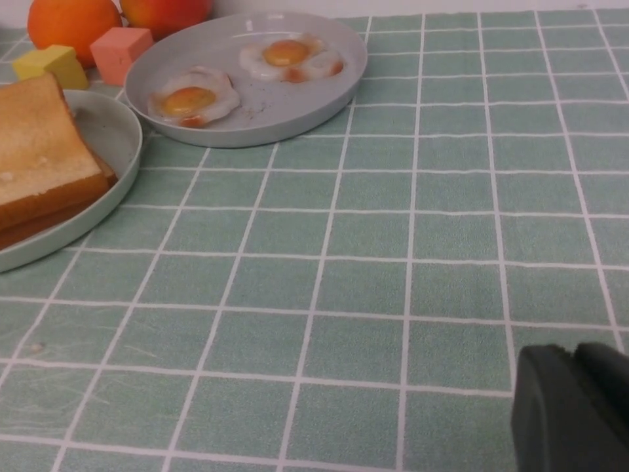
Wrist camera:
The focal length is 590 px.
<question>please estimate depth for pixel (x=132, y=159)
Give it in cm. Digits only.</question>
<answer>40.6</answer>
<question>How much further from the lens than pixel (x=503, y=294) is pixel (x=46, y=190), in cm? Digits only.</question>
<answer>5.0</answer>
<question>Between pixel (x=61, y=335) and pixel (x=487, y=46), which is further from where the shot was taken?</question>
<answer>pixel (x=487, y=46)</answer>
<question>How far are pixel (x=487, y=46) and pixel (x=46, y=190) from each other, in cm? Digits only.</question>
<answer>34.8</answer>
